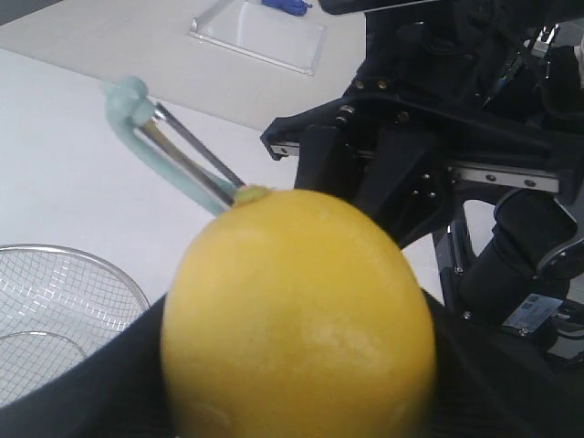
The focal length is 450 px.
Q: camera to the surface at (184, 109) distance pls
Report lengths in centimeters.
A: About 76.5 centimeters.
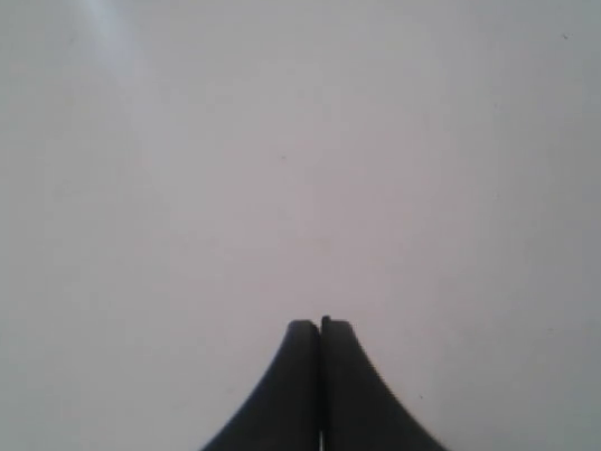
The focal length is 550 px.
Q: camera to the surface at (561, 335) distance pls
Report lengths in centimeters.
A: About 22.6 centimeters.
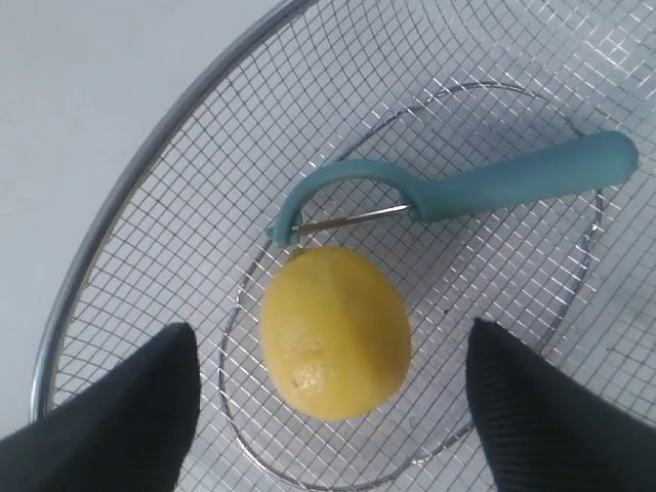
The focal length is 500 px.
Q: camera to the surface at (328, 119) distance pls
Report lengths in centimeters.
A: About 23.4 centimeters.
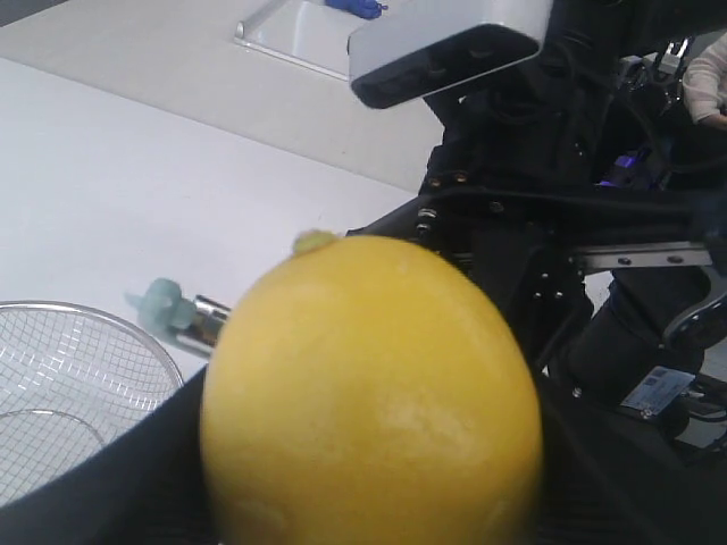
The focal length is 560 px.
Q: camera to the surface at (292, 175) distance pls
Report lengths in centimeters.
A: About 70.9 centimeters.
